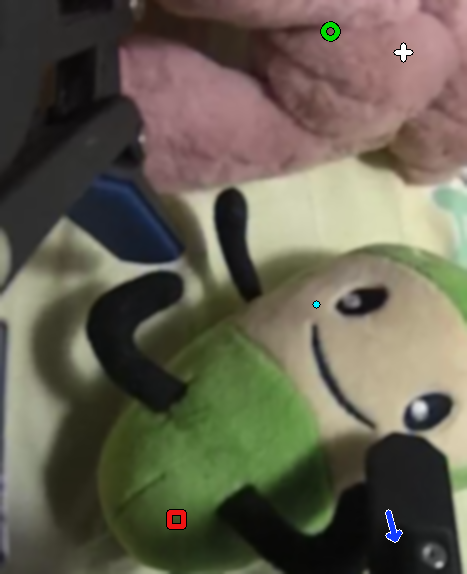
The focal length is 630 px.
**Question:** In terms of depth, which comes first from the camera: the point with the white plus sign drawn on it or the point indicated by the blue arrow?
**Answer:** point indicated by the blue arrow

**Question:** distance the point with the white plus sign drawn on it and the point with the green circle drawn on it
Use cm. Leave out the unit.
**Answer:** 2.4

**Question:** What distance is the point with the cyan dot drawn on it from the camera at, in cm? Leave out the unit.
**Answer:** 15.5

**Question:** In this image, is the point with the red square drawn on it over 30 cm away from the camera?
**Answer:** Nope

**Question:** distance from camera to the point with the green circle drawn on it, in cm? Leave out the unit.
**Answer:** 14.8

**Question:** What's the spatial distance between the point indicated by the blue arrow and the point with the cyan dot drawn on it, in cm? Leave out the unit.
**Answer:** 6.6

